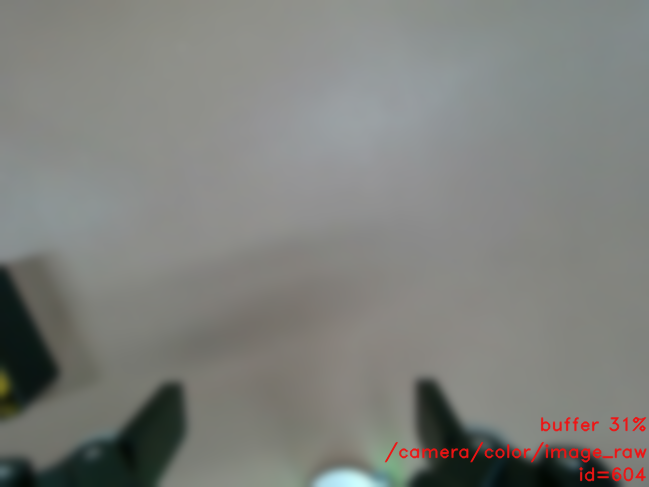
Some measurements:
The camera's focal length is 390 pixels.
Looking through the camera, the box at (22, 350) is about 64.0 centimeters away.
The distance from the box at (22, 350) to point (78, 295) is 11.6 centimeters.
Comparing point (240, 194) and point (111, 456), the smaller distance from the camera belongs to point (111, 456).
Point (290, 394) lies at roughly 71.1 centimeters from the camera.
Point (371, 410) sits 71.7 centimeters from the camera.
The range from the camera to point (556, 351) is 69.5 centimeters.
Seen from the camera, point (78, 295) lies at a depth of 67.8 centimeters.
